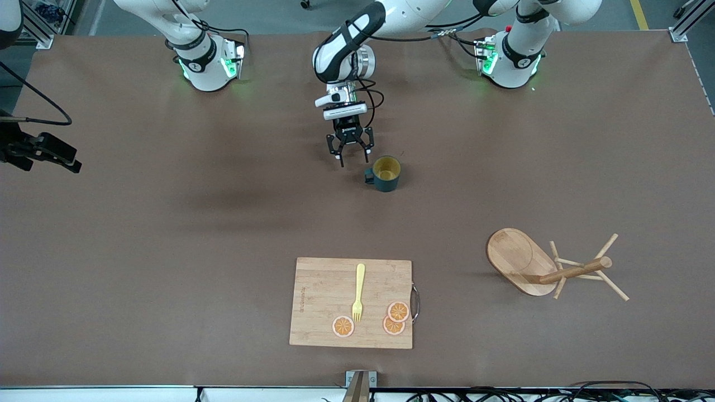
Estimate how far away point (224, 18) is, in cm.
246.9
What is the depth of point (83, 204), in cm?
115.1
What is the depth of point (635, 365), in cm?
95.7
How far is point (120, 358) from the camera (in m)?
0.989
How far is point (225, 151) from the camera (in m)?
1.210
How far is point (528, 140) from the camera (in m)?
1.199
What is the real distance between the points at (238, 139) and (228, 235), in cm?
33.0
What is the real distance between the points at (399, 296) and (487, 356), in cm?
27.6
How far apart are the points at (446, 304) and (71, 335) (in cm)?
103.4
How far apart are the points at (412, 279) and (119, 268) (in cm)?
85.6
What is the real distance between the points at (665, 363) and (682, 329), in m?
0.109
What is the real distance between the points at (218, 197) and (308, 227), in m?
0.304
